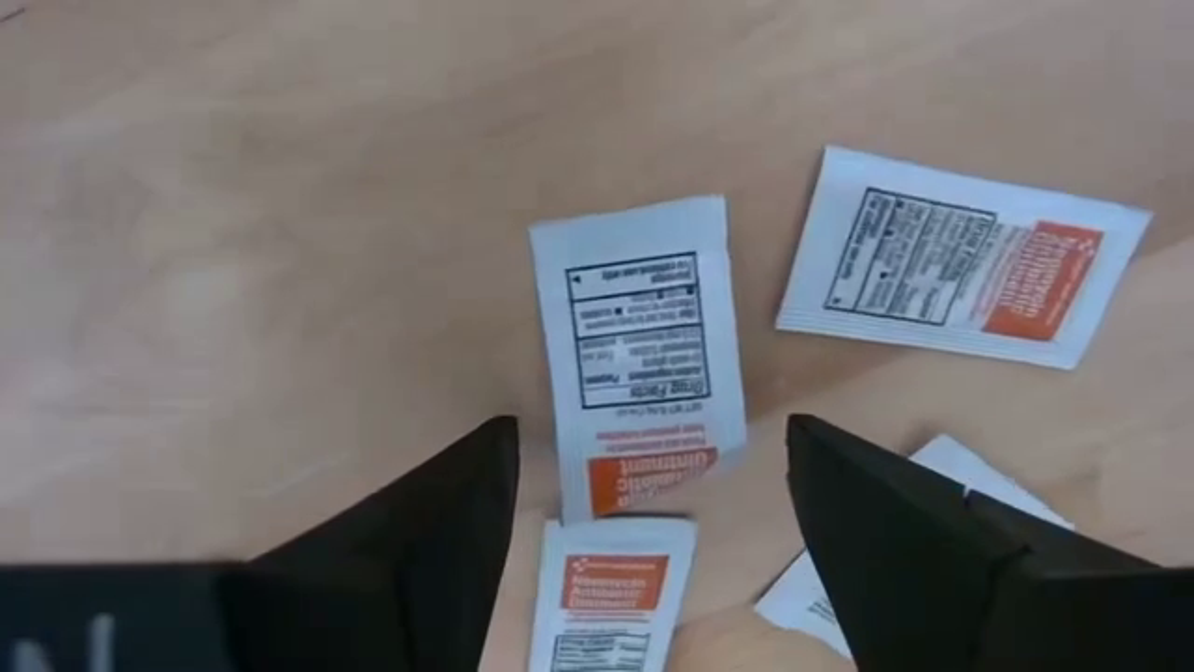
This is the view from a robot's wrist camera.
Trimming the image from the bottom edge upward, which of the orange-printed packet at (616, 562) or the white packet at (956, 262) stays visible longer?
Answer:
the white packet
Copying the photo's arrangement of the orange-printed packet at (616, 562) and the white packet at (956, 262) onto a shelf, which side would the white packet at (956, 262) occupy, right or left?
Answer:
right
Someone facing the camera is told to glance toward the white packet at (956, 262). With 12 o'clock straight ahead, should they glance nearer 3 o'clock or 9 o'clock?
Answer:
9 o'clock
